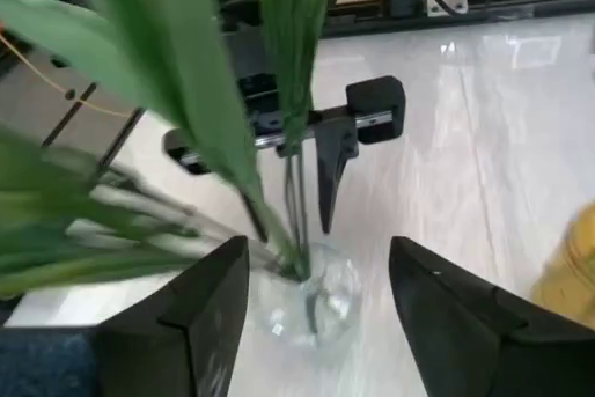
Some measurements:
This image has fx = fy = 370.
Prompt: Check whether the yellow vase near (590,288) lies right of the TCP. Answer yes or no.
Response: Yes

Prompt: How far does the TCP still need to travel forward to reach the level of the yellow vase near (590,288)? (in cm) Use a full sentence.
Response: The fingertips would come level with the yellow vase near (590,288) after a forward move of 7.7 centimetres.

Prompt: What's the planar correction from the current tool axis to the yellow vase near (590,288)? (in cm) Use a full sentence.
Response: The alignment correction needed for the yellow vase near (590,288) in the end effector's frame is 15.9 centimetres to the right and 6.7 centimetres down.

